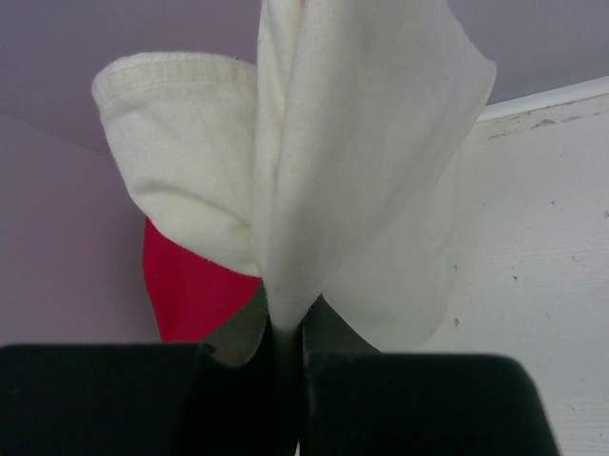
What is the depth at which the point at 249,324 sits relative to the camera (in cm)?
9.0

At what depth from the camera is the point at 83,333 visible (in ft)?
1.262

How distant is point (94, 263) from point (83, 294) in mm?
36

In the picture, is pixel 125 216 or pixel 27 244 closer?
pixel 27 244

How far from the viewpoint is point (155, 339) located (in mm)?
475

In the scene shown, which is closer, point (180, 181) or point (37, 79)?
point (180, 181)

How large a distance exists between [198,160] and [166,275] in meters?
0.345

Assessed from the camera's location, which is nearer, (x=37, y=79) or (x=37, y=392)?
(x=37, y=392)

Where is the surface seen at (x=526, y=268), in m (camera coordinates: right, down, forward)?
(0.208, 0.036, 0.355)

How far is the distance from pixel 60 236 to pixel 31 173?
67 millimetres

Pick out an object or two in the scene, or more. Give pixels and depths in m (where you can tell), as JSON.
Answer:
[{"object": "cream-white t-shirt", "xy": [362, 142]}, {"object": "magenta-red t-shirt", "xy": [195, 285], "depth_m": 0.406}]

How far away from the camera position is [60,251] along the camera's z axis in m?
0.377

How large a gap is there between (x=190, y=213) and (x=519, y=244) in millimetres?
348

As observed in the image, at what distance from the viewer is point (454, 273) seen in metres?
0.377

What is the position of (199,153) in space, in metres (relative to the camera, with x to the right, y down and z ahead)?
(-0.031, -0.022, 0.104)

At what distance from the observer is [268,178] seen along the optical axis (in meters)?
0.096

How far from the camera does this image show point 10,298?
327 millimetres

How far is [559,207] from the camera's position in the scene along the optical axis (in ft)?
1.155
